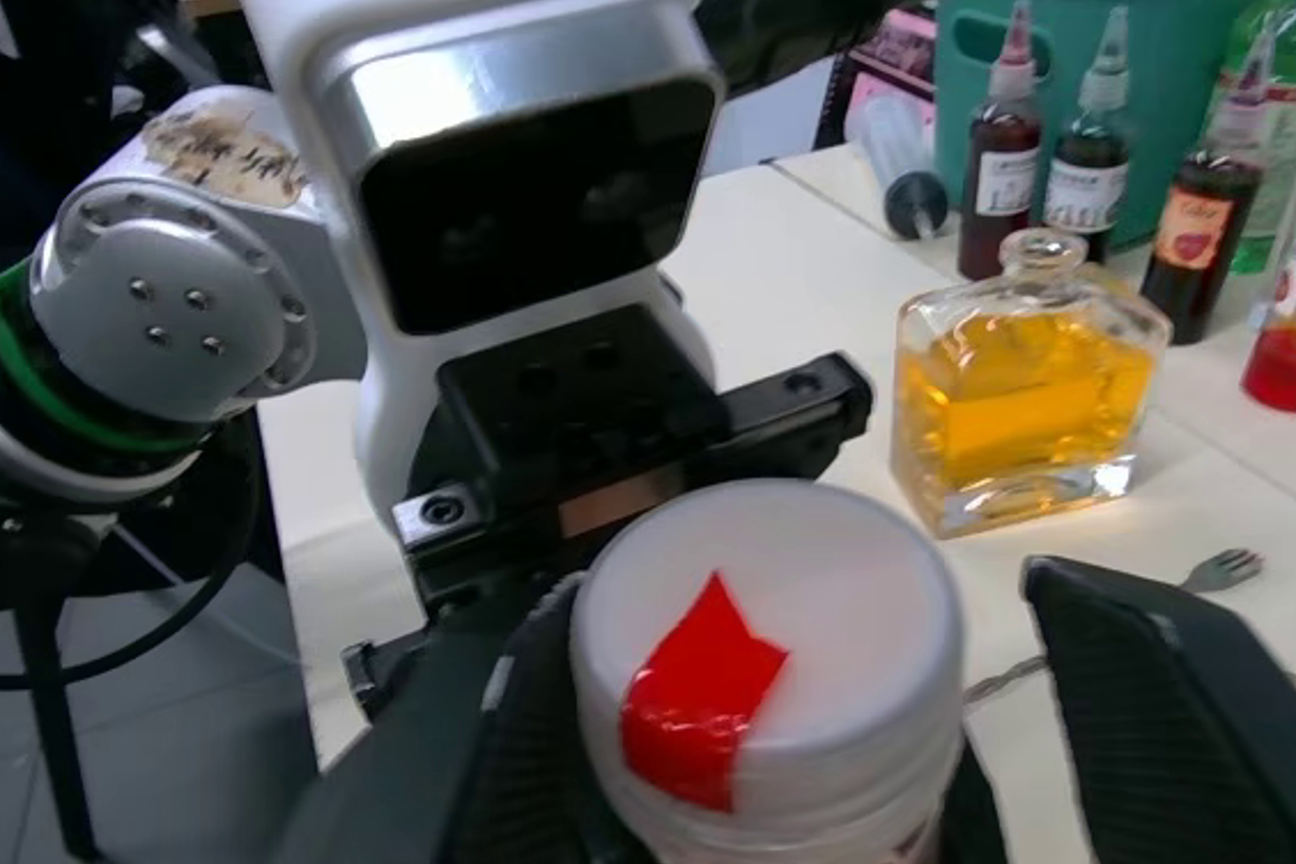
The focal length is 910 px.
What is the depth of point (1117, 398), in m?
0.360
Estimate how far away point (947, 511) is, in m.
0.379
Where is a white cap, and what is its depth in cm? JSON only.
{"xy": [849, 752], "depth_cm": 8.0}
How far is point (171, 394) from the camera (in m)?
0.212
